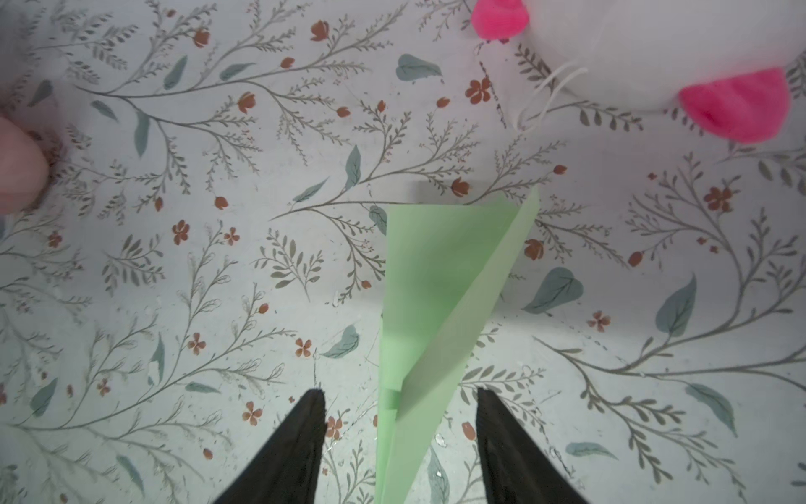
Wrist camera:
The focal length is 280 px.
Seen from the camera, to align the gripper with the pink plush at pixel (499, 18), should I move the pink plush left or right? left
If a wipe transition reveals the image starting from the left edge, is the gripper revealed after or before the pink plush? before
